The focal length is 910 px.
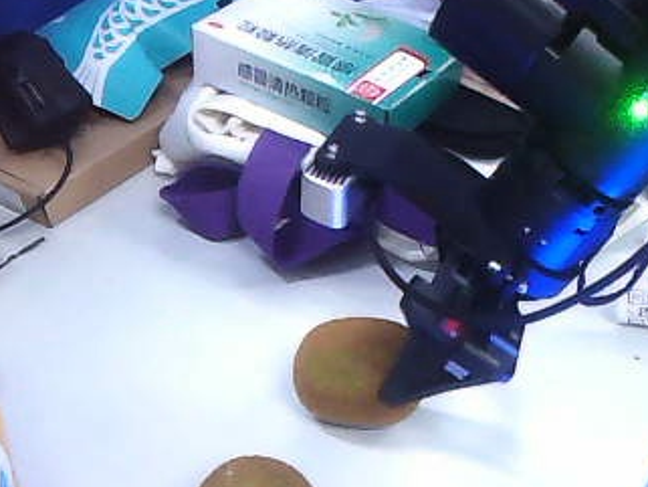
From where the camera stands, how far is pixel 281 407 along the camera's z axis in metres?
0.511

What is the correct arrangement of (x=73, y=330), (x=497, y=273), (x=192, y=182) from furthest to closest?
(x=192, y=182)
(x=73, y=330)
(x=497, y=273)

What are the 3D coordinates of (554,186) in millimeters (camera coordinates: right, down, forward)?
(96, -24, 380)

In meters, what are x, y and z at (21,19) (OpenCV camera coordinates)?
(-0.242, -0.179, 0.801)

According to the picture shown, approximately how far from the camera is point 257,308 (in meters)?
0.578

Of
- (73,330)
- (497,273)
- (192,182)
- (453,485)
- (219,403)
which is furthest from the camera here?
(192,182)

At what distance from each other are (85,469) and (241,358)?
10.5cm

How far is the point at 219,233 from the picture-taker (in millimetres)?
627

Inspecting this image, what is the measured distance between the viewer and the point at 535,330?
21.18 inches

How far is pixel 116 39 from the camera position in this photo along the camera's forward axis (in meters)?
0.728

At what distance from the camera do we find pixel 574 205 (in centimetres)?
37.9

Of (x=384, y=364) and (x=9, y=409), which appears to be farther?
(x=9, y=409)

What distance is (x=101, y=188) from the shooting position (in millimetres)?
684

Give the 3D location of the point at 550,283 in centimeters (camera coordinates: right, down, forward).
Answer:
(10.3, 1.8, 41.2)

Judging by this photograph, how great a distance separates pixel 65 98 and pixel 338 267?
0.233 metres

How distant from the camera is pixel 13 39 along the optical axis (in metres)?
0.704

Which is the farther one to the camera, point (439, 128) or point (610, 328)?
point (439, 128)

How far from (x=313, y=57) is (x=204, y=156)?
0.319ft

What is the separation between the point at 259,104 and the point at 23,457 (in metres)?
0.265

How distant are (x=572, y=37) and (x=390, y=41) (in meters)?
0.279

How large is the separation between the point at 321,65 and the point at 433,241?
0.132m

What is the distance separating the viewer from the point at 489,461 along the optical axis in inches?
18.37

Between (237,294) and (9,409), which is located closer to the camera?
(9,409)
